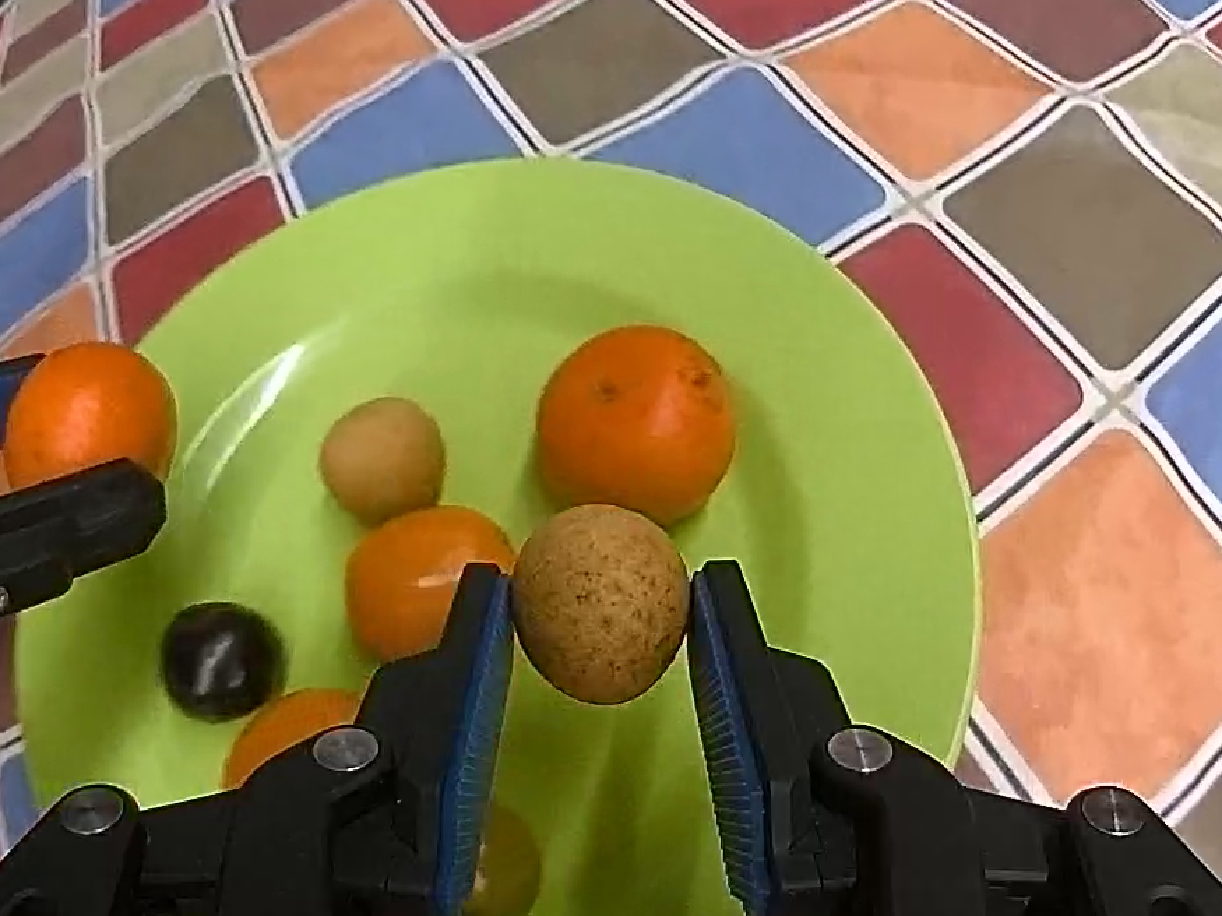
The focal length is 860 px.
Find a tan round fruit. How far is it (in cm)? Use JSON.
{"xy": [381, 458], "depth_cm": 17.4}
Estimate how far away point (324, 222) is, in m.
0.23
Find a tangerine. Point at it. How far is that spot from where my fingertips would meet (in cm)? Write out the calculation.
Where the fingertips would meet: at (606, 592), depth ~ 12.9 cm
Tangerine: at (637, 423), depth ~ 15.7 cm
Forward = object depth - fingertip depth = 15.7 - 12.9 = 2.8 cm
Right of the fingertips ~ 0.6 cm
Down from the fingertips ~ -2.4 cm
Distance = sqrt(forward**2 + right**2 + down**2) = sqrt(2.8**2 + 0.6**2 + (-2.4)**2) = 3.7 cm
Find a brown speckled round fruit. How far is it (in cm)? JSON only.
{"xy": [602, 602], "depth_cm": 11.1}
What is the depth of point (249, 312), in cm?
21.8
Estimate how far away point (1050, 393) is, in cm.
18.1
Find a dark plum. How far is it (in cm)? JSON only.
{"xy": [225, 658], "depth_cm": 15.6}
